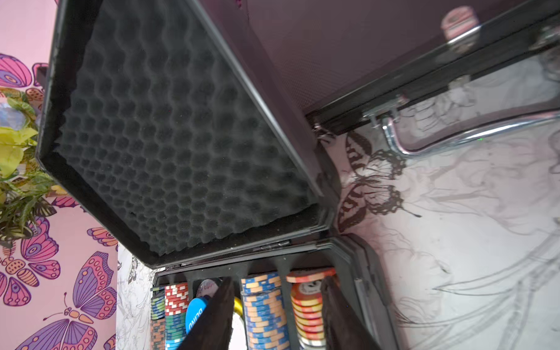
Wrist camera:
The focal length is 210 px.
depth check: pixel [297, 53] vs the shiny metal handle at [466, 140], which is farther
It would be pixel [297, 53].
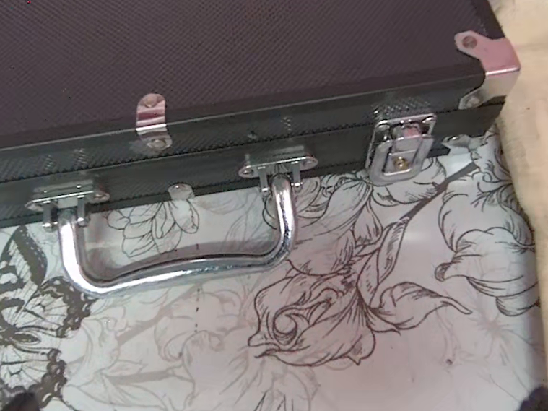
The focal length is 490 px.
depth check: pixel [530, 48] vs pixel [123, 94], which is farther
It would be pixel [530, 48].
